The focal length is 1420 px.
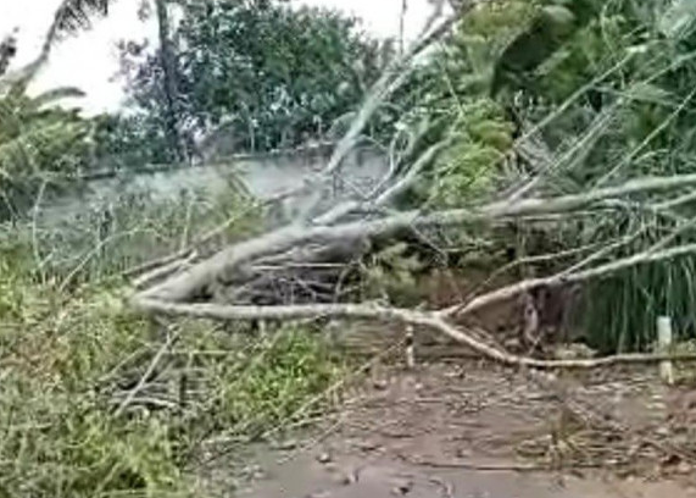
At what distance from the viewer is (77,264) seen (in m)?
4.10

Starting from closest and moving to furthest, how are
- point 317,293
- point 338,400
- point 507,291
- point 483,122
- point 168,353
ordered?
point 507,291
point 168,353
point 317,293
point 338,400
point 483,122

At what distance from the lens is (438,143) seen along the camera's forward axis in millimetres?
5479

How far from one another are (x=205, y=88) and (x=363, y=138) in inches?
253

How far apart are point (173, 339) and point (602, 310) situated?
212 inches

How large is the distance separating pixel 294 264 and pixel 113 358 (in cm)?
90

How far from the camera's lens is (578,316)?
9112 millimetres

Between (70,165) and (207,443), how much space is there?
513 centimetres

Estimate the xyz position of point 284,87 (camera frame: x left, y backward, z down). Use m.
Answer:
(0.49, -10.88, -1.24)

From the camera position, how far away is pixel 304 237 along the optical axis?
411 centimetres

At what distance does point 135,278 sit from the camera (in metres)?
4.06

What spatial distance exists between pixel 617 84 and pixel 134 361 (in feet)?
10.2

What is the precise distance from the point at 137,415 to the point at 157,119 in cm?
753

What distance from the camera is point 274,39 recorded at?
36.6 feet

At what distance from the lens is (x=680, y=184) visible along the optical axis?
4.06 metres

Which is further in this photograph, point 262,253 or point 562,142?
point 562,142

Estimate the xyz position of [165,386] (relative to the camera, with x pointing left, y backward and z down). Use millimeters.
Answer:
(534, -4141, 401)

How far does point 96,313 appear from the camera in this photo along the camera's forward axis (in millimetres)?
3415

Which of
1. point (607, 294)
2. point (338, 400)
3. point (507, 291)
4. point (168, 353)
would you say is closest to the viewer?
point (507, 291)

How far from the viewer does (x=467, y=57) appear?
890 cm

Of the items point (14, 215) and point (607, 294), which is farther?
point (607, 294)

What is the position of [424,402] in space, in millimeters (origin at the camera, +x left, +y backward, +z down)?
(-422, -7772, 841)

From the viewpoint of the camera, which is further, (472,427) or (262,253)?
(472,427)
